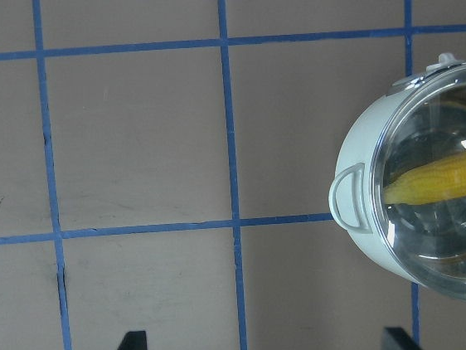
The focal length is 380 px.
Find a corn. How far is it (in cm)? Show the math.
Location: (445, 178)
Endpoints: (434, 161), (448, 199)
Apparent size = sqrt((448 - 434)^2 + (199 - 161)^2) = 40 px
True size ≈ 4.5 cm
Distance from the camera = focal length * true size / apparent size = 380 * 4.5 / 40 = 42.8 cm
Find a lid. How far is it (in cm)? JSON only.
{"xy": [436, 143], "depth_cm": 46.6}
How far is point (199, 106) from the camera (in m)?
0.50
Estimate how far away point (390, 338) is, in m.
0.14
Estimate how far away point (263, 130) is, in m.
0.51
